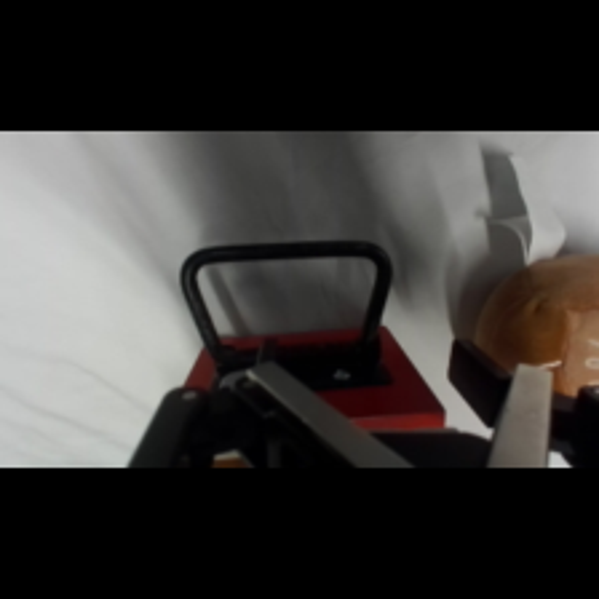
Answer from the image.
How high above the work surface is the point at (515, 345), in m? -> 0.054 meters
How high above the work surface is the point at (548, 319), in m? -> 0.061 meters
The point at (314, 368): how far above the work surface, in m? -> 0.051 meters
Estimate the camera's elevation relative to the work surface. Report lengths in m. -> 0.193 meters
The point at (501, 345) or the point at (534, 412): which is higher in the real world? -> The point at (534, 412)
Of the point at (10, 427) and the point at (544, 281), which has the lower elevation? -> The point at (10, 427)
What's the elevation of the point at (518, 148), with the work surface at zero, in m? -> 0.000 meters
